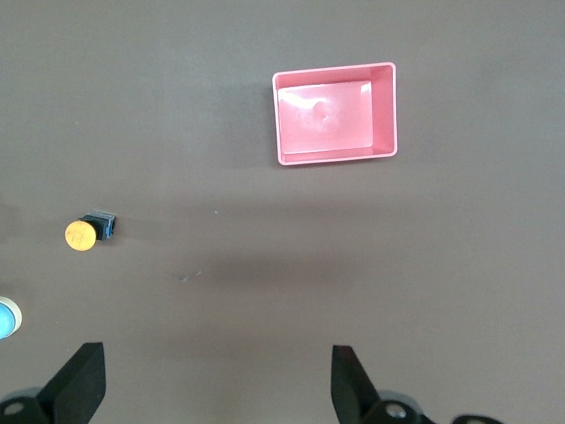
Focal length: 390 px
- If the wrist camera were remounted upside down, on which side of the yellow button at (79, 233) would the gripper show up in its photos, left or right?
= left
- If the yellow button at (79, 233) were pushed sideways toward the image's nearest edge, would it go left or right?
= left
